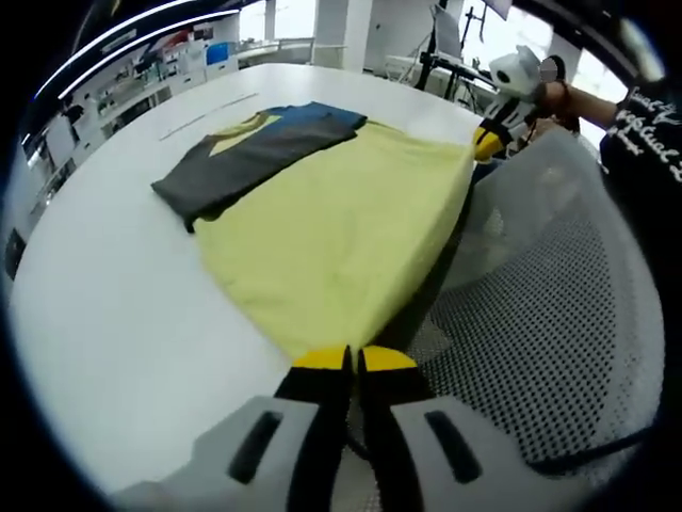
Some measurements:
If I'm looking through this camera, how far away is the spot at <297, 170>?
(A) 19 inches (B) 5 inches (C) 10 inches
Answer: (C) 10 inches
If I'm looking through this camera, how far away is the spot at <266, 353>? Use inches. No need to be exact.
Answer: 6 inches
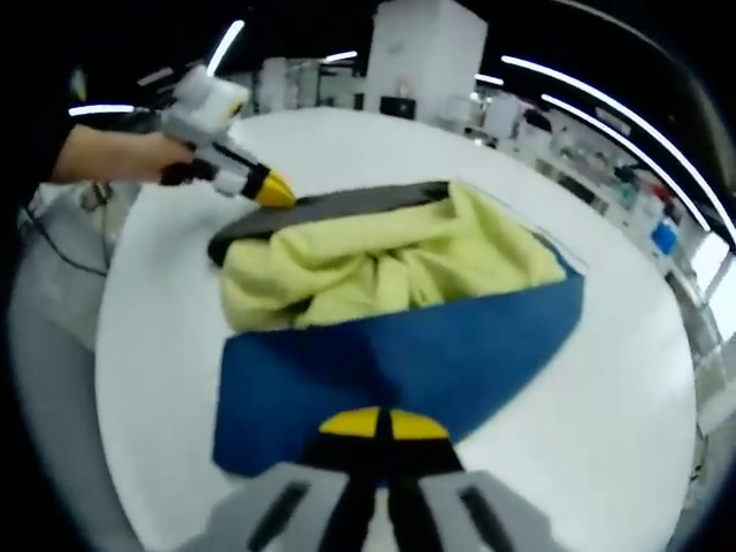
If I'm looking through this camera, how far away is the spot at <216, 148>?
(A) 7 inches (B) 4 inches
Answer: (A) 7 inches
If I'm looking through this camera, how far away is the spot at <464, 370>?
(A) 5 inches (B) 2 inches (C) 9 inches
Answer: (A) 5 inches
